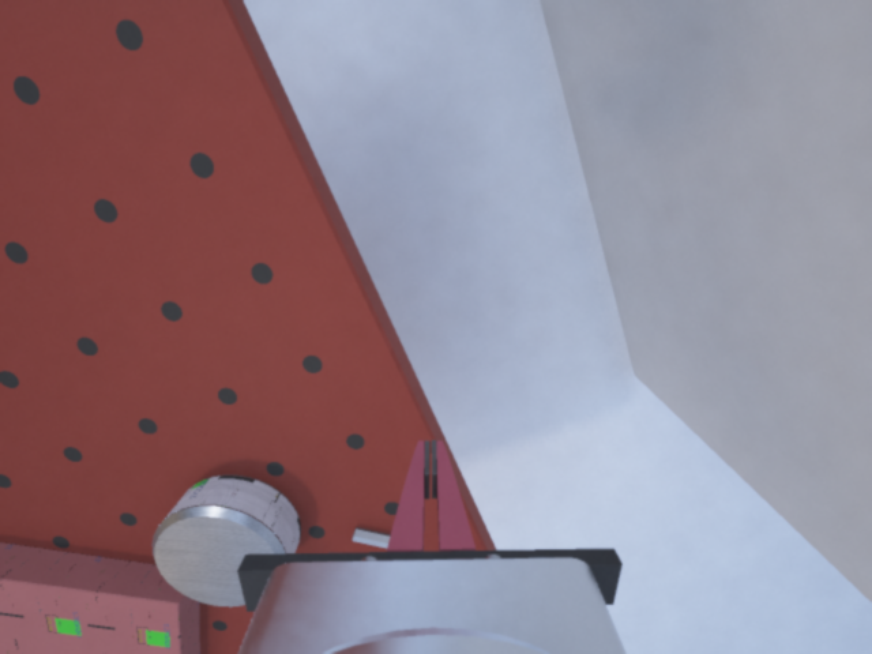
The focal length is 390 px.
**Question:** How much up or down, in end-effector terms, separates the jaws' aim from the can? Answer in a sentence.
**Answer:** In the tool frame, the can's up/down displacement from the approach line is 9.4 centimetres down.

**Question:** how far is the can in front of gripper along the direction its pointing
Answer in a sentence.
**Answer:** Counting only the direction the gripper points, the can is ahead of the jaw tips by 4.4 centimetres.

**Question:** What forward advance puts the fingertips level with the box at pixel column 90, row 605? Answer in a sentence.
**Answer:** Moving straight along its axis, the tool tip reaches the level of the box after 5.5 centimetres.

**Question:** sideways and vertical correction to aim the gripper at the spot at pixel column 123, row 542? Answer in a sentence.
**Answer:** To line the gripper up with the spot at pixel column 123, row 542, it should move 22.6 centimetres left and 14.0 centimetres down.

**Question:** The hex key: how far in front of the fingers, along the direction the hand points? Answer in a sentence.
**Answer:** In the pointing direction, the distance still to close between the jaws and the hex key is 7.0 centimetres.

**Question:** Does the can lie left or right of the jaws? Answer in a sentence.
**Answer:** The lateral correction needed for the can is to the left.

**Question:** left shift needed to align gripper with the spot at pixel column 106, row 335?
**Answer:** Yes.

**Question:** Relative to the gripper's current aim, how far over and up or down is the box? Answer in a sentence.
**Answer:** To center the box on the tool axis, the gripper moves 23.7 centimetres left and 16.9 centimetres down.

